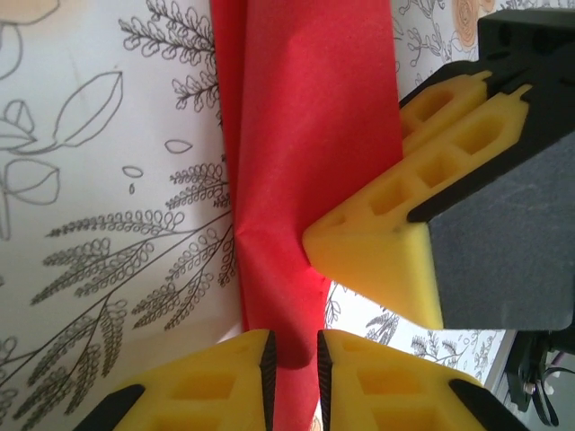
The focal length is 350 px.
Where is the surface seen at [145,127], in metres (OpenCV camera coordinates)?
(-0.034, -0.021, 0.082)

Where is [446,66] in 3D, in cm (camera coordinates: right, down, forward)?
(4.8, -4.5, 10.6)

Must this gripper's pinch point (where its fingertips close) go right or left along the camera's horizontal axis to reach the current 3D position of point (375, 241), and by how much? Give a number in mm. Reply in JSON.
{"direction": "right", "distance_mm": 17}

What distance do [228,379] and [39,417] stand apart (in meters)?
0.040

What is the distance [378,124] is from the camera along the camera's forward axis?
3.45 inches

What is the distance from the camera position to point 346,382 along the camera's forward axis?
6.4cm

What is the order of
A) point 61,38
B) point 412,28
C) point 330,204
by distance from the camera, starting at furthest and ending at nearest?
point 412,28
point 330,204
point 61,38

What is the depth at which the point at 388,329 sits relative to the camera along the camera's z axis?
16.5cm

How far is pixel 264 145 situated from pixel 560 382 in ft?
1.727

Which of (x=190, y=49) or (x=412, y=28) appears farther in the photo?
(x=412, y=28)

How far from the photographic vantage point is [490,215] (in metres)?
0.069

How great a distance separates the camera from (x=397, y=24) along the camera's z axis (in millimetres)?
152

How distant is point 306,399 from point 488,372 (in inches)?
9.24

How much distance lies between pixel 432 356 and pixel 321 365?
0.148 metres

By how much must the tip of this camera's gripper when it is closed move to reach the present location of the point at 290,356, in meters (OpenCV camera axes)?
(-0.002, 0.007, 0.009)

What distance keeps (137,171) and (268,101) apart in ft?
0.115

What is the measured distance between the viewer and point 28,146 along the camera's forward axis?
0.221ft

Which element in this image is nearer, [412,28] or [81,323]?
[81,323]

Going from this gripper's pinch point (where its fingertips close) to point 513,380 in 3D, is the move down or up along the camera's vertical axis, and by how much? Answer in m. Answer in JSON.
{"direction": "down", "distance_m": 0.116}

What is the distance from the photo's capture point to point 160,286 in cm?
8.8

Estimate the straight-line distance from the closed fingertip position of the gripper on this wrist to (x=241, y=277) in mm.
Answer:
25

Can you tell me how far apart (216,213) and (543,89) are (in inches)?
3.19

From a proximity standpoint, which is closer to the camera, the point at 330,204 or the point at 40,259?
the point at 40,259

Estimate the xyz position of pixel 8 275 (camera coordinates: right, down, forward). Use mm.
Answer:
(-54, 11, 67)

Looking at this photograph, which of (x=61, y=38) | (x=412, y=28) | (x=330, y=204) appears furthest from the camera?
(x=412, y=28)

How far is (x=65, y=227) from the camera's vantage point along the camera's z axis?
0.072 meters

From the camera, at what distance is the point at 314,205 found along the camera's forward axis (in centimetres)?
9.7
